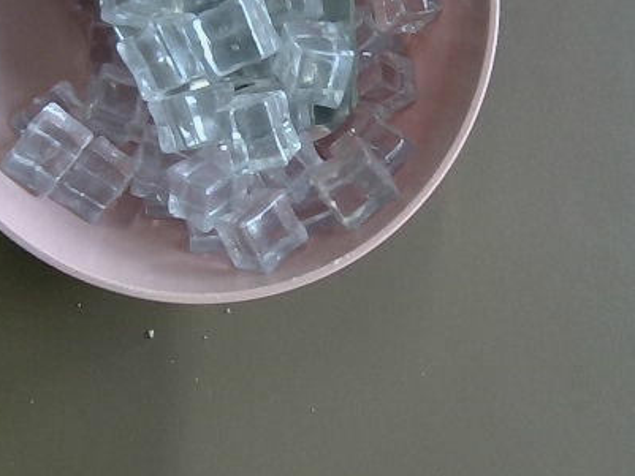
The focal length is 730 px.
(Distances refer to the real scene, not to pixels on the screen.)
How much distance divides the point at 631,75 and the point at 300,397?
217 millimetres

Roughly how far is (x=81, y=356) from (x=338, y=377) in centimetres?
12.0

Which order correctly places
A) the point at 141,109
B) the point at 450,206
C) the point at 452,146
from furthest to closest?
the point at 450,206, the point at 141,109, the point at 452,146

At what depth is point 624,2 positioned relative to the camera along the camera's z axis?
1.108 ft

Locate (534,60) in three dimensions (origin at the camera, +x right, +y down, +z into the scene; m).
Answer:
(0.101, -0.083, 0.339)

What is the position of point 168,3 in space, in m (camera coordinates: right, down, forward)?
(-0.051, -0.080, 0.248)

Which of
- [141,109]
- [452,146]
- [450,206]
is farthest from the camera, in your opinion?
[450,206]

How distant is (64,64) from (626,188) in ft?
0.85

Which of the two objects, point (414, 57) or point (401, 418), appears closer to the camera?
point (414, 57)

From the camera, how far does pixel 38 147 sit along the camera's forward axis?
0.27 m

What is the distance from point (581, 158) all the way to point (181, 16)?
0.20 meters

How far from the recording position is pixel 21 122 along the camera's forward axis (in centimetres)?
28.2

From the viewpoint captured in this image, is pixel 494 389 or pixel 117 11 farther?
pixel 494 389

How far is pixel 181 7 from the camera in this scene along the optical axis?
0.25 meters

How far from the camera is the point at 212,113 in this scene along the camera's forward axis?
0.830ft

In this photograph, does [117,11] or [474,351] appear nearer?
[117,11]

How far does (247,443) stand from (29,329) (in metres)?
0.12

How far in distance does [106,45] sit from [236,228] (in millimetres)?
105

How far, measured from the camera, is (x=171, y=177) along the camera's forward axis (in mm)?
266

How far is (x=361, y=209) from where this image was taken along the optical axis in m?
0.27

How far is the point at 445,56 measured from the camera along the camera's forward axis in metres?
0.28

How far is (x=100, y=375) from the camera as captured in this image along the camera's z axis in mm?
344

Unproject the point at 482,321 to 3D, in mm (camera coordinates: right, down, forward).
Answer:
(78, 40, 346)
